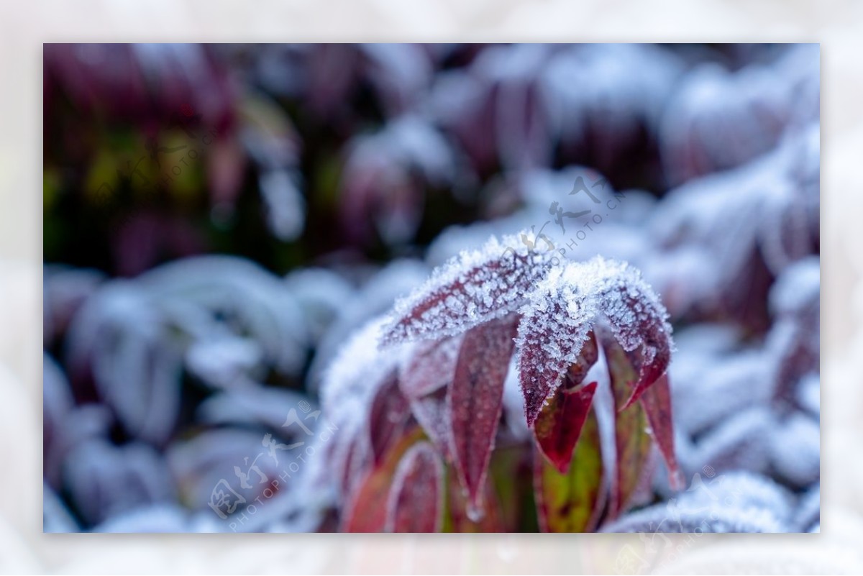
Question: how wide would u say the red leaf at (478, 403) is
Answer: Roughly 1.3cm.

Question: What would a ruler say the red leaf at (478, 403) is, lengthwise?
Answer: My estimate is 4.5cm.

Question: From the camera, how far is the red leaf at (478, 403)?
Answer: I'd say 28.0cm.

